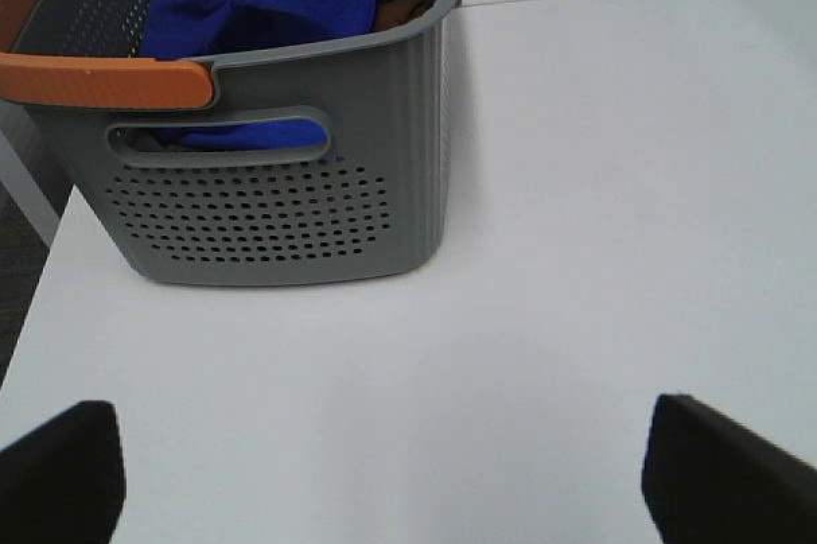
With respect to the fingers, the orange handle seen at <89, 77> is located on the left.
The gripper's remaining advance to be level with the orange handle seen at <89, 77> is 23.3 cm.
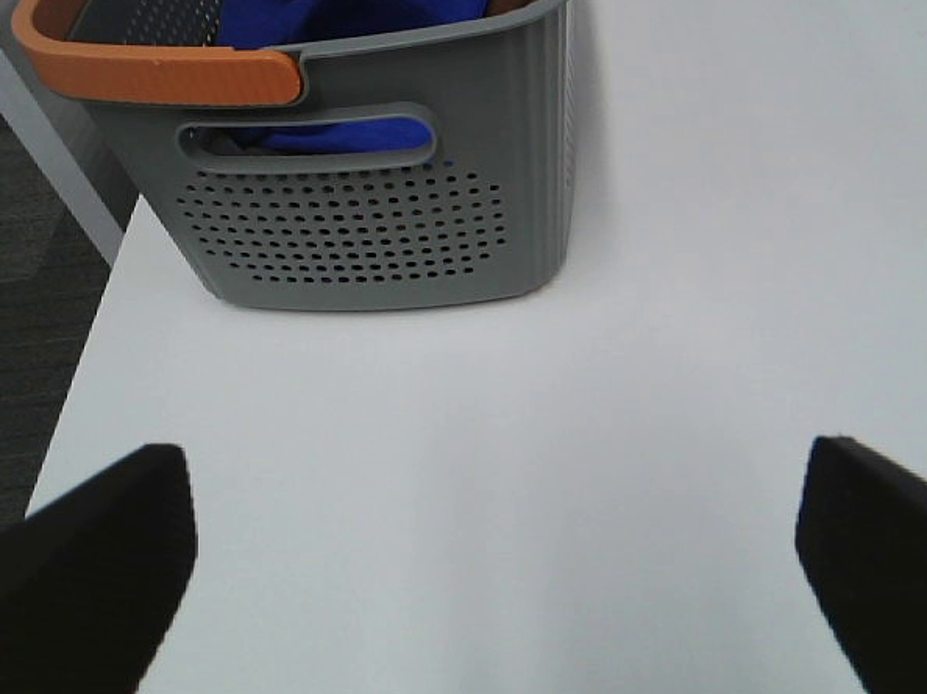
With respect to the fingers, the orange handle seen at <147, 67> is located on the left.
The gripper's remaining advance to be level with the orange handle seen at <147, 67> is 23.4 cm.
